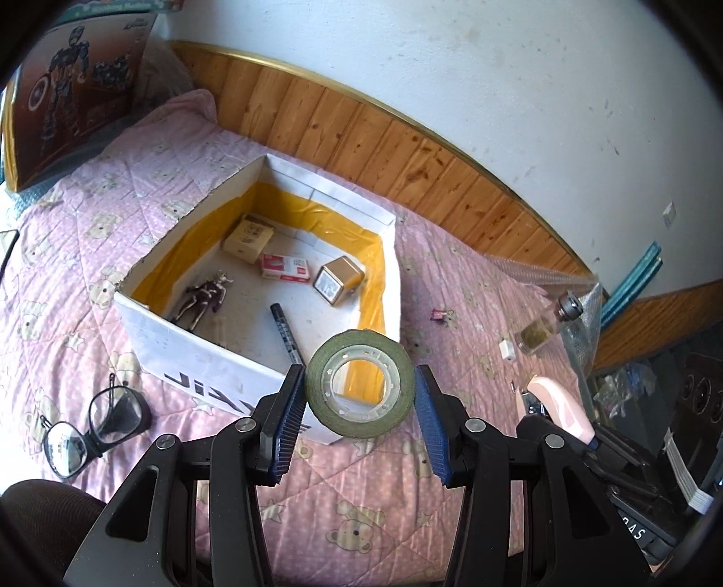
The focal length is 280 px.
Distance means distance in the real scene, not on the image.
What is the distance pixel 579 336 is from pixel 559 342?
236 millimetres

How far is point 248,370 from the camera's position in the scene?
6.65 inches

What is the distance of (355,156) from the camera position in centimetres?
65.5

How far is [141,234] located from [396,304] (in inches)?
14.38

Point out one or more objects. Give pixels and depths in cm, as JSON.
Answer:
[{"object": "small white block", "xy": [506, 350], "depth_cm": 53.0}, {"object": "tiny pink clip", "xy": [438, 314], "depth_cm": 50.1}, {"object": "gold metal cube tin", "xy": [339, 280], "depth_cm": 37.2}, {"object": "black pen", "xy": [285, 332], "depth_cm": 32.0}, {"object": "tan cardboard packet", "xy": [249, 237], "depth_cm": 36.7}, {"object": "red-and-white flat carton", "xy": [286, 267], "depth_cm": 38.3}]

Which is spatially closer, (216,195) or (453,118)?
(216,195)

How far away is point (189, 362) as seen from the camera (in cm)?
17.9

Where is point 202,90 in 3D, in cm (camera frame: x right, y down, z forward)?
(-40.1, -54.1, 48.4)

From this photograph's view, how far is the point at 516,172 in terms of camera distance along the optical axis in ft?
2.063

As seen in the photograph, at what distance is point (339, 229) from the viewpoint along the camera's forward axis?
1.412ft

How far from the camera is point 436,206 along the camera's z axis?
734 millimetres

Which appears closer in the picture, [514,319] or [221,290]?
[221,290]

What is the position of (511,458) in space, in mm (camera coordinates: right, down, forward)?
(45, 46, 63)

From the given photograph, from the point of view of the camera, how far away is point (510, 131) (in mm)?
550

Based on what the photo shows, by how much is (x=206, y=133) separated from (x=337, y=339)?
71.2cm

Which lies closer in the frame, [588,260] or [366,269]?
[366,269]

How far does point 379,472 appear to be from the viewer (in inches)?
10.67

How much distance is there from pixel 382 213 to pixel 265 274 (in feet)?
0.634
